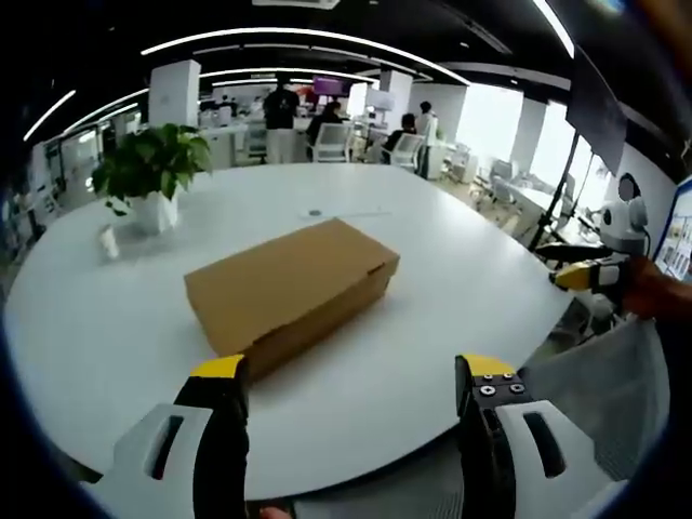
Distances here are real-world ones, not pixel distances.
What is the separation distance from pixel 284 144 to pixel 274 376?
2946 millimetres

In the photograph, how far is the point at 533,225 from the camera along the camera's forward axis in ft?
5.83

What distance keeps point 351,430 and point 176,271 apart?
0.44 m

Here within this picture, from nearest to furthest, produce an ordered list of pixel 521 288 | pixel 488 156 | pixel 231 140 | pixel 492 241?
pixel 521 288, pixel 492 241, pixel 231 140, pixel 488 156

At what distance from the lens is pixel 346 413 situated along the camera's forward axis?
0.24 m

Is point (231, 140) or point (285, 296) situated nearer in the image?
point (285, 296)

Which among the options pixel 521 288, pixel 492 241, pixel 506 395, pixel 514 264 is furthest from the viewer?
pixel 492 241

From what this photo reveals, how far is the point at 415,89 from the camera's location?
540.4cm

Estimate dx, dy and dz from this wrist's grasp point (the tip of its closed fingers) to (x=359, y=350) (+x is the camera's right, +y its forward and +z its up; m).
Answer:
(0.011, 0.194, -0.085)

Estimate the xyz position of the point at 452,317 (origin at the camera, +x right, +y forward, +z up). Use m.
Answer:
(0.184, 0.391, -0.109)

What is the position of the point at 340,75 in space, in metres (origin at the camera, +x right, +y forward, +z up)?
(-0.399, 5.131, 5.368)

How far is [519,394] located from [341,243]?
328 mm

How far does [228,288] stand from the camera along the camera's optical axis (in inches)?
10.10

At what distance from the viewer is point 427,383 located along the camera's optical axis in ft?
0.93

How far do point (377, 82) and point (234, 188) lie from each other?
6.98 m

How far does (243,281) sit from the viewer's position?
27.0 cm

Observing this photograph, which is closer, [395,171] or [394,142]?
[395,171]

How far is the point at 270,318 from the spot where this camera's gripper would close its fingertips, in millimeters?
141

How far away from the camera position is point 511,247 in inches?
26.54

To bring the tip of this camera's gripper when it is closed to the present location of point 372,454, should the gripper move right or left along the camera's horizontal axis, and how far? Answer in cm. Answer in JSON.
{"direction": "right", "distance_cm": 2.5}

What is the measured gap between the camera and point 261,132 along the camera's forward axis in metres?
2.58

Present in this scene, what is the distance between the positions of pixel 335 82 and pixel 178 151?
10.819 feet

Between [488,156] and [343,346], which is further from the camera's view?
[488,156]

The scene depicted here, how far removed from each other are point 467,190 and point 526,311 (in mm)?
4240

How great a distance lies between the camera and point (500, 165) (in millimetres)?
3509

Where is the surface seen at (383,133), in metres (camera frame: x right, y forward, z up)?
(0.523, 3.613, 2.211)

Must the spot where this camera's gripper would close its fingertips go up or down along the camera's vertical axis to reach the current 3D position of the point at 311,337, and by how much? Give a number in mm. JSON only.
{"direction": "down", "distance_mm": 56}
